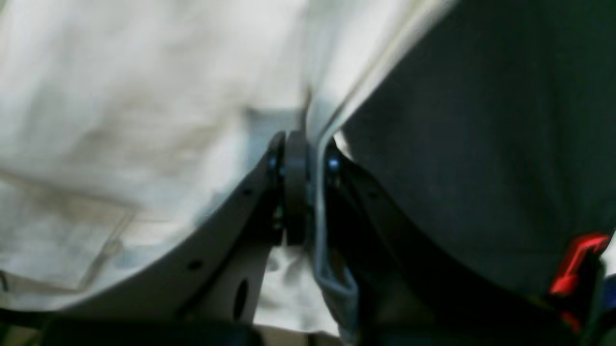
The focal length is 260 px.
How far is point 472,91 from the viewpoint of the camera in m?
0.140

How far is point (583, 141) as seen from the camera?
0.541 feet

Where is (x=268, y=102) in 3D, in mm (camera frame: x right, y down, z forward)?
(-18, -31, 117)

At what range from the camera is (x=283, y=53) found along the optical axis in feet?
0.365

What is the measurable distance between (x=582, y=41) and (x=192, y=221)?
224 mm

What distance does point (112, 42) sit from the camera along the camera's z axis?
0.101 m

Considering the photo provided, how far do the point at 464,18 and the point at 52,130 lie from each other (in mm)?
190

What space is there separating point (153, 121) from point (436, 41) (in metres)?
0.137

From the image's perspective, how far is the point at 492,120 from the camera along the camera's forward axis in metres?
0.149

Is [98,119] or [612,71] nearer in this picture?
[98,119]

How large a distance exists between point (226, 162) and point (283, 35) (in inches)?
2.38

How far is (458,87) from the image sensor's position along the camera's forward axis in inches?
5.44

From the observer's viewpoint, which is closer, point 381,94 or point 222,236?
point 222,236

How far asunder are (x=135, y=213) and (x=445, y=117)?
166 mm

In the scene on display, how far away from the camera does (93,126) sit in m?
0.110

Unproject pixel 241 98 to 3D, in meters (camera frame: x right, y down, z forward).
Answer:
(-0.030, -0.033, 0.116)

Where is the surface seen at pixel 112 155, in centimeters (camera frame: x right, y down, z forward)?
(-8.7, -0.8, 11.6)

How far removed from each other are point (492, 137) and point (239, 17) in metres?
0.149

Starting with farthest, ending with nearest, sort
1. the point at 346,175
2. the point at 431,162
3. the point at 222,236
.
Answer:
1. the point at 431,162
2. the point at 346,175
3. the point at 222,236

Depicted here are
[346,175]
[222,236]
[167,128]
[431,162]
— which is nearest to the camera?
[222,236]

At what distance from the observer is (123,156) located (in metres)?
0.117

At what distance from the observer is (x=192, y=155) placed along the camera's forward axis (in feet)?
0.401
